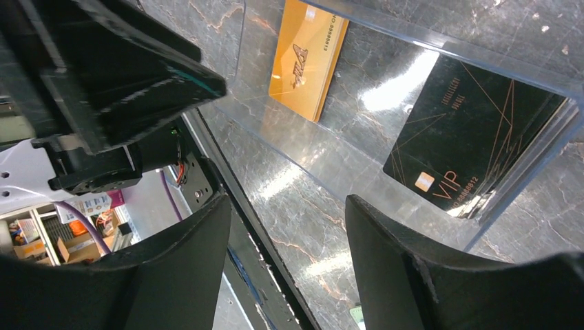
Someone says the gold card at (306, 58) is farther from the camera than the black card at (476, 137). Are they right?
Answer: yes
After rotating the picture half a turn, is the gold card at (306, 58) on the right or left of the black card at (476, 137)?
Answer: right
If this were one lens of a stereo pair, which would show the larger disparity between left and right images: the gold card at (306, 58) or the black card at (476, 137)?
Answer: the black card
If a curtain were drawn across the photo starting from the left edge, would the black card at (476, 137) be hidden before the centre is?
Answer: no
